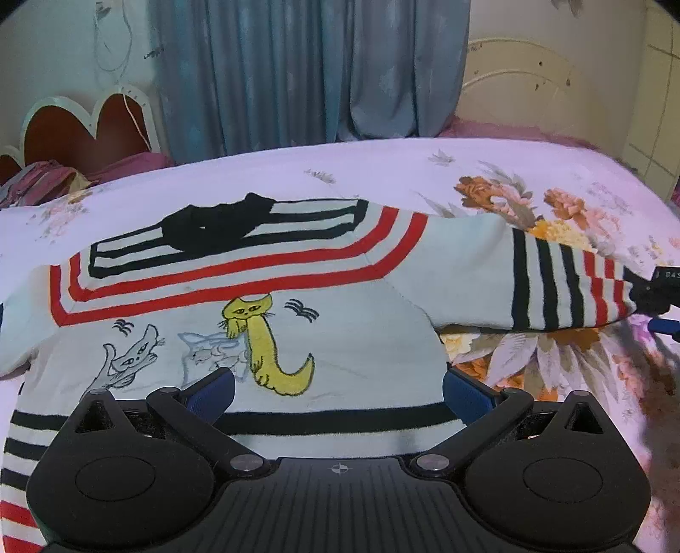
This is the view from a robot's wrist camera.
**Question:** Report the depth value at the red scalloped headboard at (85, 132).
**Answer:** 1158mm.

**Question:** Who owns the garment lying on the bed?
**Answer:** The photo can't show who owns it.

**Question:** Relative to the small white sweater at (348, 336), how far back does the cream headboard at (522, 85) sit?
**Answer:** 993mm.

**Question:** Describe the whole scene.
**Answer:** A white long-sleeved top with black and red stripes and cartoon cats on its front is spread out on a bed with a pale floral sheet. Behind the bed are blue-grey curtains, with a curved headboard or bed panel on either side. A dark gripper is visible at the bottom of the photo.

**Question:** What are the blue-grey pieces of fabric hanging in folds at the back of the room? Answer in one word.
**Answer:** Curtains

